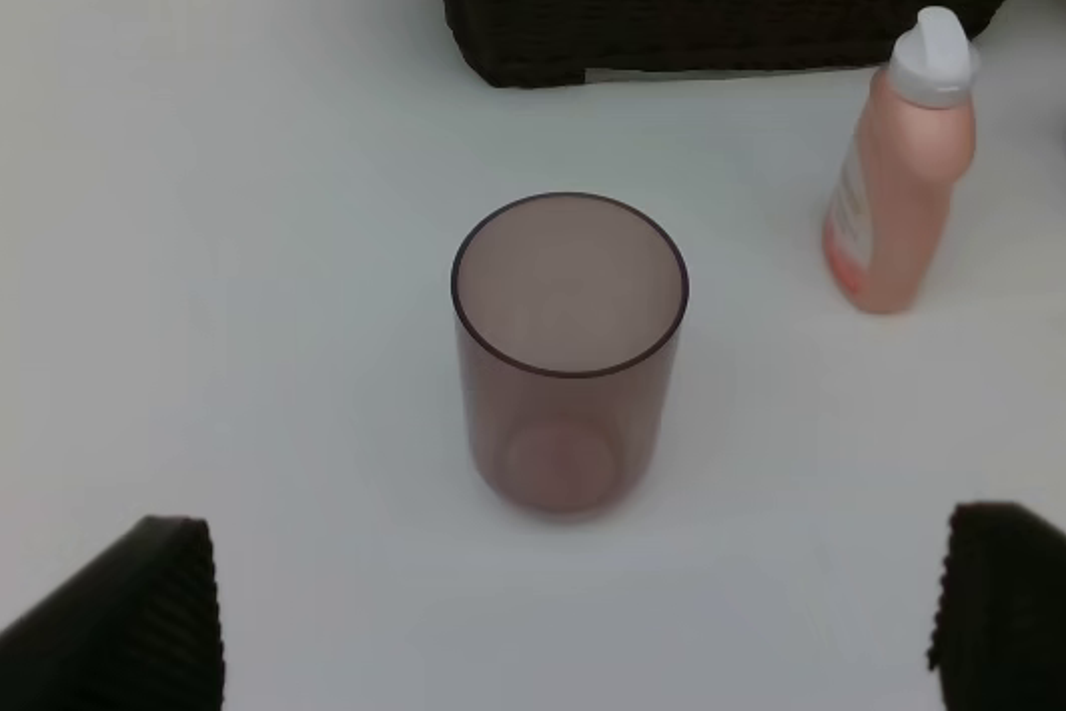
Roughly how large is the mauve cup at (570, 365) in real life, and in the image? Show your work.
Real size ~ 10.9 cm
Endpoints: (570, 193), (570, 519)
Size in pixels = 519 - 193 = 326 px
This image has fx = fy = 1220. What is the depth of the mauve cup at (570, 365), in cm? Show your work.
Distance from the camera = focal length * real size / size in pixels = 1220 * 10.9 / 326 = 40.8 cm
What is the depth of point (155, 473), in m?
0.42
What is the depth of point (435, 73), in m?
0.56
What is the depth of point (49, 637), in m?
0.09
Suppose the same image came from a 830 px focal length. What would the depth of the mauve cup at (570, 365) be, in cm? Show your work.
Distance from the camera = focal length * real size / size in pixels = 830 * 10.9 / 326 = 27.8 cm
